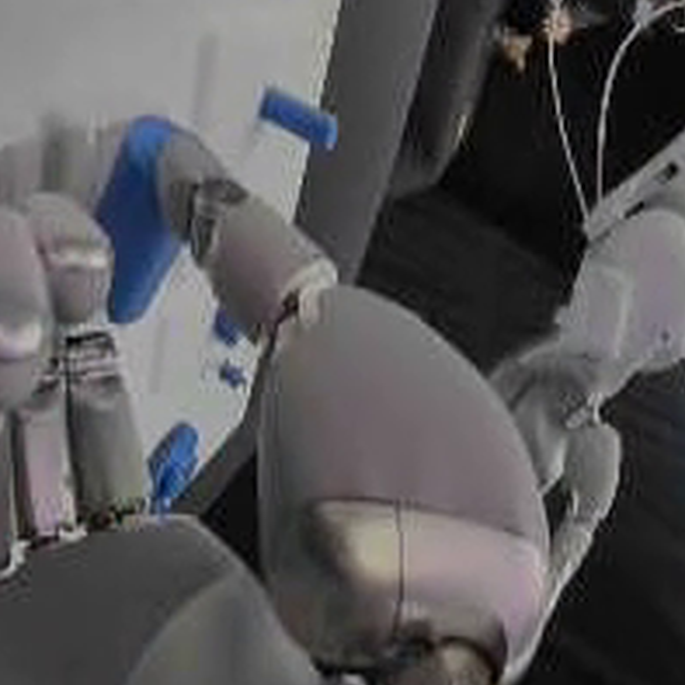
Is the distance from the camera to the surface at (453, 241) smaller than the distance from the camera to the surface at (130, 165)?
no

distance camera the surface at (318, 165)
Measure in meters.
0.39 m or so.

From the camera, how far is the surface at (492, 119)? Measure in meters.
That's 2.86 m.

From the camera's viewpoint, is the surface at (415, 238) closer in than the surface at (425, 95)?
no

